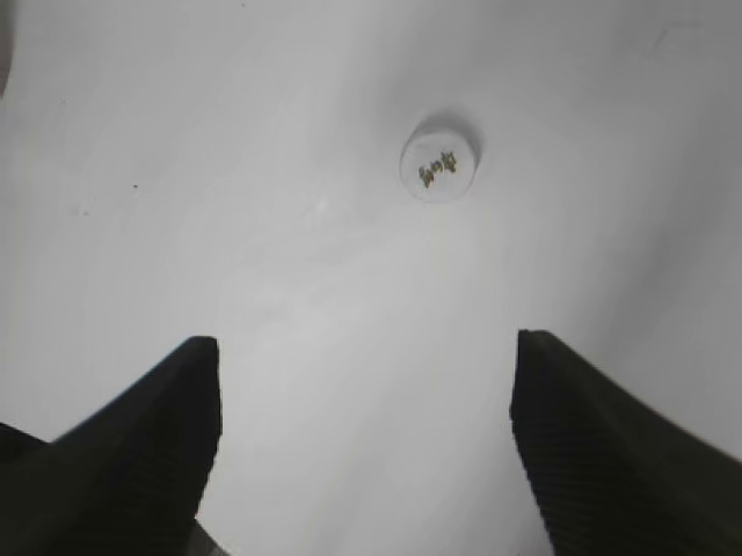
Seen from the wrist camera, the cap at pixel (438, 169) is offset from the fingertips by 2.9 cm right.
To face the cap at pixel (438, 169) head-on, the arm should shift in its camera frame up.
